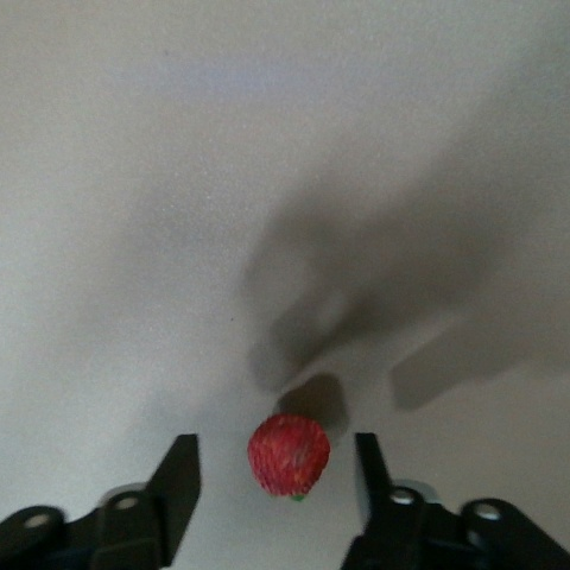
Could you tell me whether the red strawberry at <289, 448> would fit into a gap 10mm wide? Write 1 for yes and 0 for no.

0

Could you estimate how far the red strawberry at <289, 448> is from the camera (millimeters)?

154

